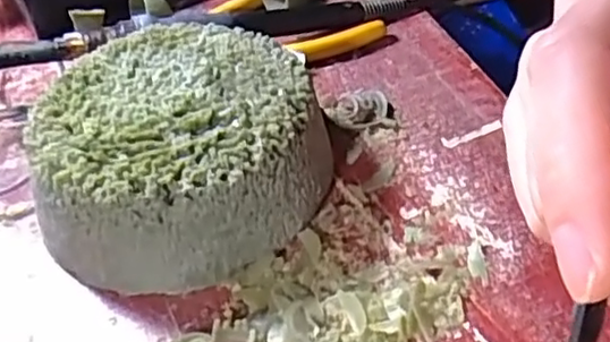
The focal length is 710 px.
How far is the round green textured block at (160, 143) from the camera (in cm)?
26.9
